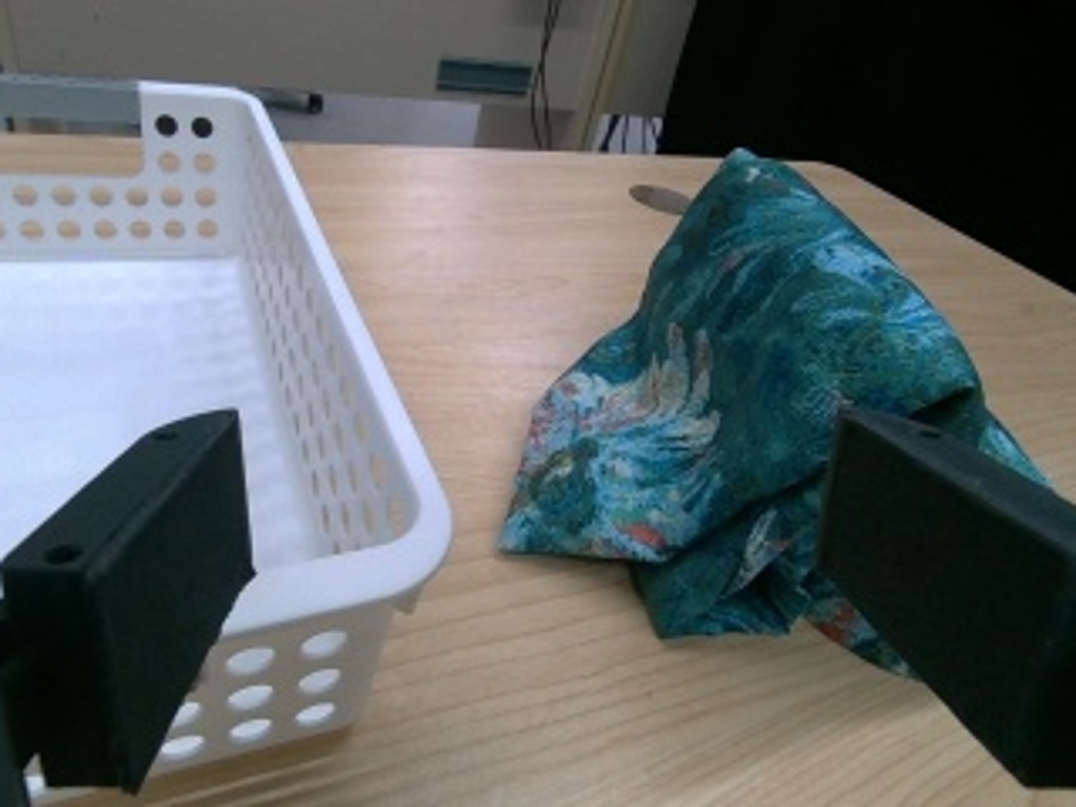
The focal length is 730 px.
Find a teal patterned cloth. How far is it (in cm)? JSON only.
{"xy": [781, 327], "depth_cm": 19.0}
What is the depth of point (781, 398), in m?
0.180
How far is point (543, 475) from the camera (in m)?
0.231
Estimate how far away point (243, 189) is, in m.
0.311
